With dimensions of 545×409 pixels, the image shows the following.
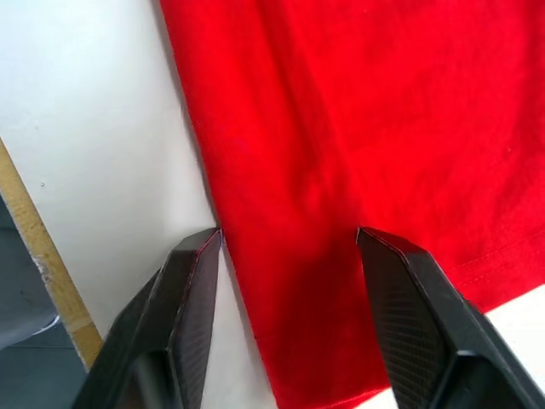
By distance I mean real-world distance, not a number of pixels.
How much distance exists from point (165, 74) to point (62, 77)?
28mm

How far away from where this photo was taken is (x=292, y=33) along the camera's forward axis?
0.323 feet

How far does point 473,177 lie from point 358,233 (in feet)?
0.16

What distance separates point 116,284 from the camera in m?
0.09

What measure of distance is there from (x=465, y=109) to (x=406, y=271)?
2.97 inches

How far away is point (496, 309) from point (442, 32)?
0.10 metres

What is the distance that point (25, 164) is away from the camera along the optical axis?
0.09m

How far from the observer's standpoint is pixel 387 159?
0.345 feet

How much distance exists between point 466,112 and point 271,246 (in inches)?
3.25

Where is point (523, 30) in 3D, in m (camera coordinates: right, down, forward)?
(0.091, -0.062, 0.119)

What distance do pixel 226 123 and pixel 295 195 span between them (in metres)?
0.03

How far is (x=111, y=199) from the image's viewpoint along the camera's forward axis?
0.09 m

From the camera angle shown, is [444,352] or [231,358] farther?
[231,358]

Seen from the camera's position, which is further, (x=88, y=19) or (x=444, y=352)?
(x=88, y=19)

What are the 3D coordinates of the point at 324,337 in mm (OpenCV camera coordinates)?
(14, 38, 93)

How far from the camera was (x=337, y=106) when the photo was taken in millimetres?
101

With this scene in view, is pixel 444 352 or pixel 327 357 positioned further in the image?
pixel 327 357

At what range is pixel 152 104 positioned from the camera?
0.10m

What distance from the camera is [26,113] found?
89 millimetres

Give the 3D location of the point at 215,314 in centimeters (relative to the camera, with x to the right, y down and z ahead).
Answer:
(-1.7, 3.4, 10.0)

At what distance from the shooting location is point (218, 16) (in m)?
0.10
